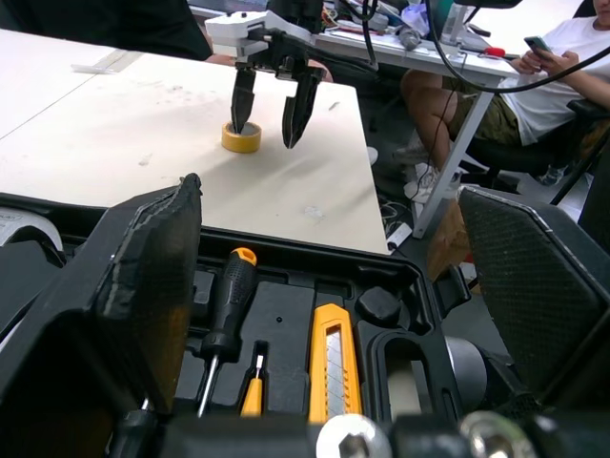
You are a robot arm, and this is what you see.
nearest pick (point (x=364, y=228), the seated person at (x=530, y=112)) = Point (x=364, y=228).
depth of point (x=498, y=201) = 81 mm.
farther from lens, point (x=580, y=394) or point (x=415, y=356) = Point (x=415, y=356).
